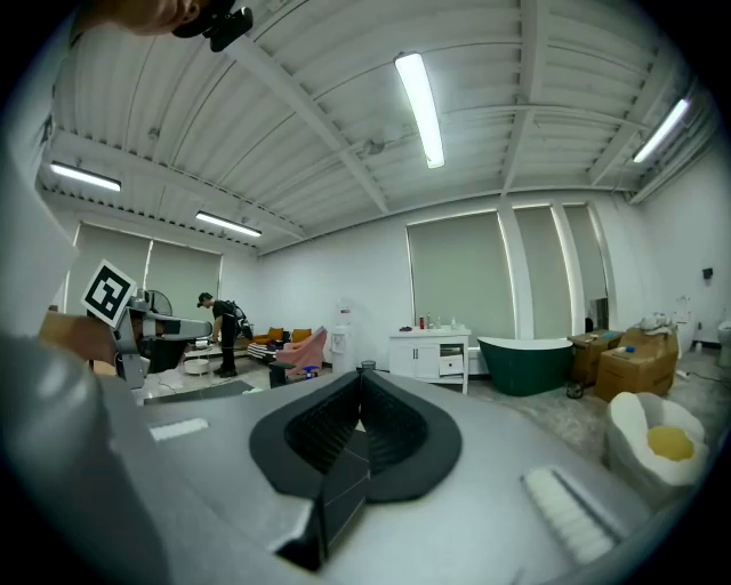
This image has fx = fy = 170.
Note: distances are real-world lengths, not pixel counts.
### Work out how far the spot at (335, 224) is from the spot at (342, 299).
Around 143 cm

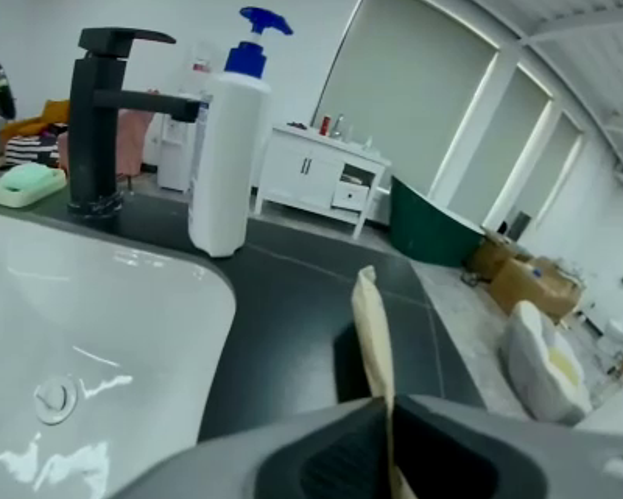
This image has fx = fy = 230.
### Work out how far the spot at (452, 111) is from the spot at (567, 290).
Around 222 cm

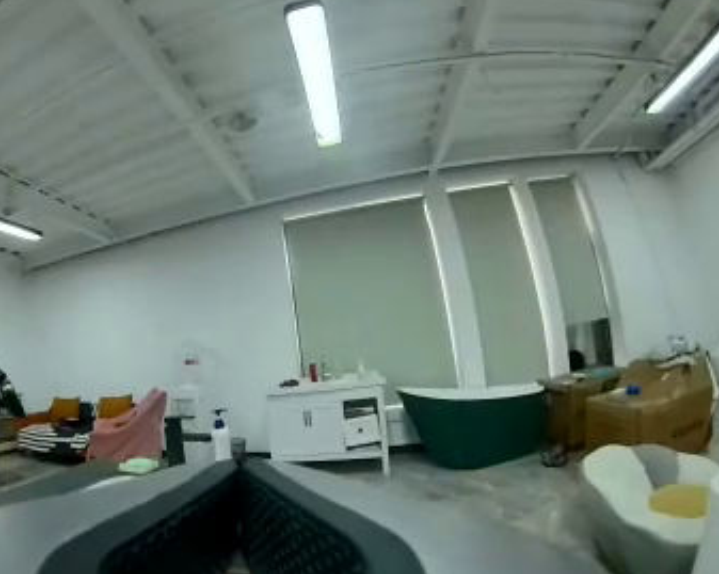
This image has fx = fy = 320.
### Work out how far the spot at (3, 363) is from the spot at (464, 297).
Around 572 cm

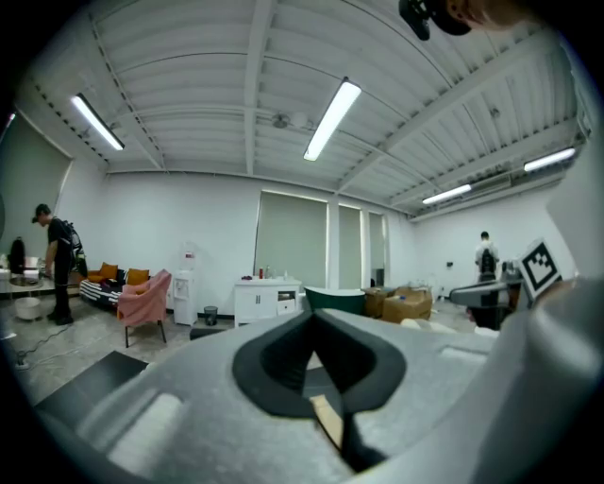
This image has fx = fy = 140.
### Work out how far the spot at (383, 293) is from the spot at (341, 233).
Around 157 cm

